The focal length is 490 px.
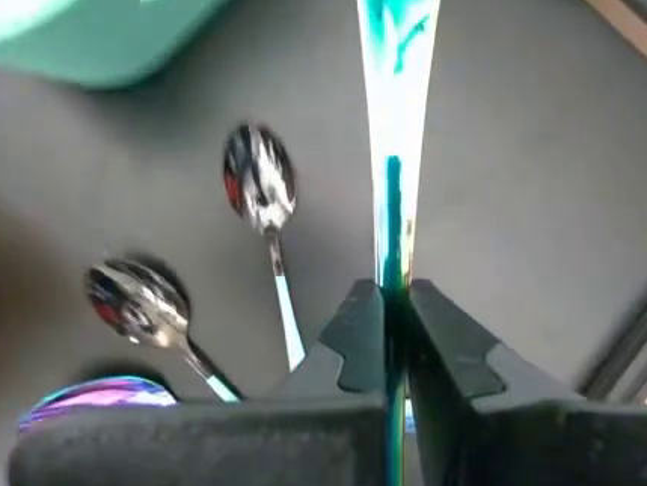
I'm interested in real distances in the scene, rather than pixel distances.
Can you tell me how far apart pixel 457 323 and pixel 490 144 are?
197 mm

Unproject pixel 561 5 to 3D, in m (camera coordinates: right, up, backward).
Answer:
(0.128, 0.128, -0.256)

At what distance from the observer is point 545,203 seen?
260 millimetres

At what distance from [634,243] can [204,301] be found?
0.765ft

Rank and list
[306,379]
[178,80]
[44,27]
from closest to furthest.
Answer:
1. [306,379]
2. [44,27]
3. [178,80]

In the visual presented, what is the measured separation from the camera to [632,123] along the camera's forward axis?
26.1cm

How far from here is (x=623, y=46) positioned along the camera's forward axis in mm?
259

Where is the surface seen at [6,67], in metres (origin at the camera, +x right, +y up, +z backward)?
(-0.153, 0.085, -0.241)

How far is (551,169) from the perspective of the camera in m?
0.259

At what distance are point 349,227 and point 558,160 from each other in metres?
0.119

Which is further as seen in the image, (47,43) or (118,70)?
(118,70)

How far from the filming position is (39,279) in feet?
0.808

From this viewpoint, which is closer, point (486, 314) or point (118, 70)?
point (118, 70)

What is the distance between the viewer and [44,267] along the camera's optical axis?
0.246 meters

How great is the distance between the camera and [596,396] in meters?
0.259

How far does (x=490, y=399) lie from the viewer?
60mm

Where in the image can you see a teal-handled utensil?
(394, 53)

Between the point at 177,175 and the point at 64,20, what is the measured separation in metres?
0.112
